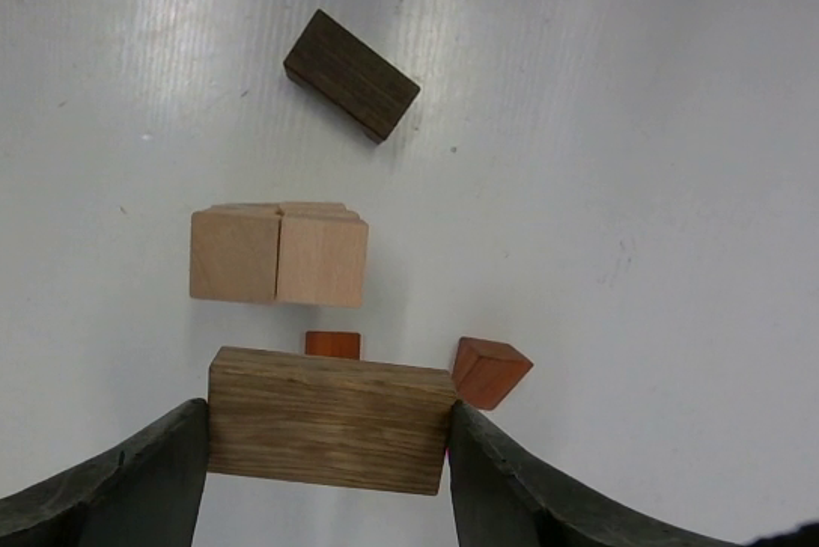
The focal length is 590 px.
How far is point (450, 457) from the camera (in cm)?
14.2
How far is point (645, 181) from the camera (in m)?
0.324
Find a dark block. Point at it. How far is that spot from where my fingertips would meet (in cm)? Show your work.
Where the fingertips would meet: pixel (328, 414), depth: about 14.9 cm
Dark block: pixel (328, 61), depth: about 27.4 cm
Ahead = object depth - fingertip depth = 27.4 - 14.9 = 12.5 cm
Right of the fingertips: about -0.4 cm
Down from the fingertips: about -14.8 cm
Distance = sqrt(ahead^2 + right^2 + down^2) = sqrt(12.5^2 + (-0.4)^2 + (-14.8)^2) = 19.4 cm
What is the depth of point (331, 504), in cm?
36.4
